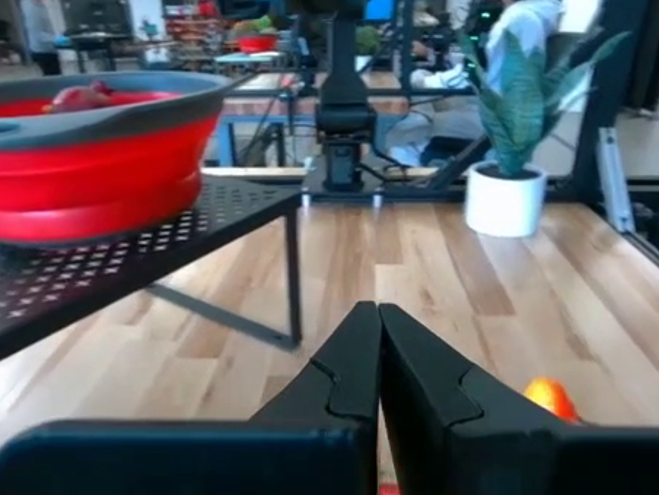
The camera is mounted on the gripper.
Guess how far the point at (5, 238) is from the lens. 25.9 cm
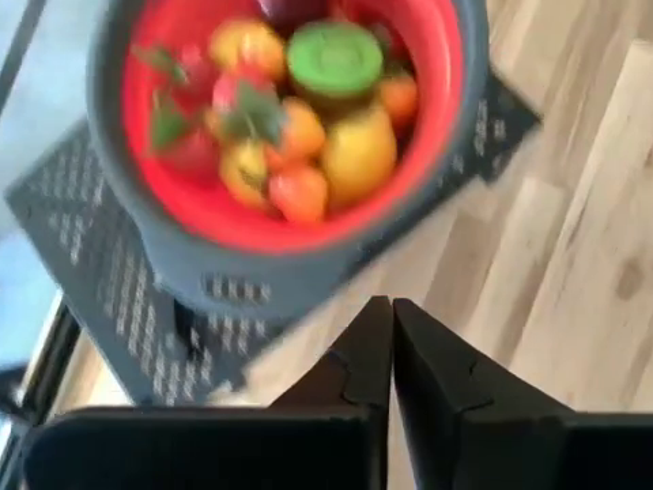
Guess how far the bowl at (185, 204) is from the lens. 23.2 cm
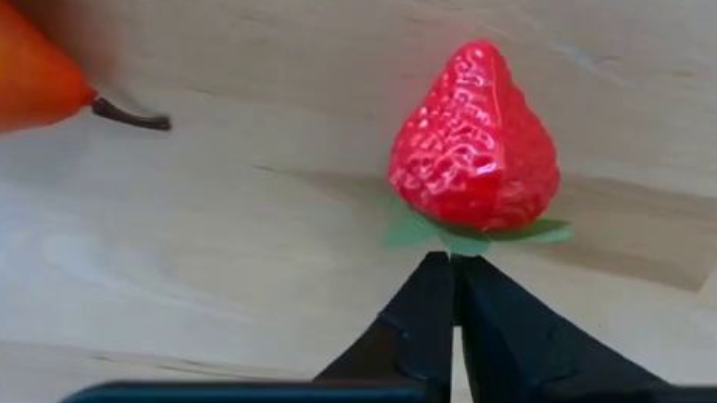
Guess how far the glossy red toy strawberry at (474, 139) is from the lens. 9.1 cm
